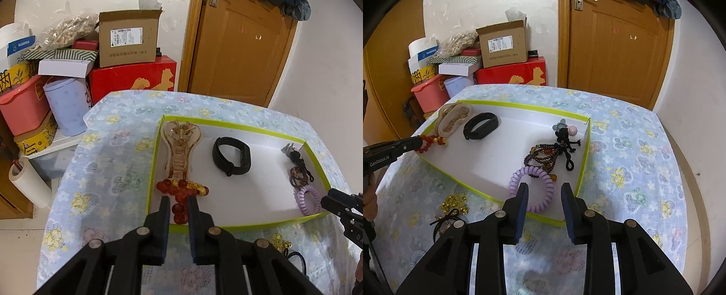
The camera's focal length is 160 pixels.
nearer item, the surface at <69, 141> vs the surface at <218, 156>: The surface at <218, 156>
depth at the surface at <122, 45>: 51.1 cm
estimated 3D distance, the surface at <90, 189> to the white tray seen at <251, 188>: 20.0 cm
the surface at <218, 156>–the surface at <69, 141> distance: 63.9 cm
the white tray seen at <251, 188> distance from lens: 18.6 cm
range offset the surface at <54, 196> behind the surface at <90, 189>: 43.2 cm
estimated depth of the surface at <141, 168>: 18.9 cm
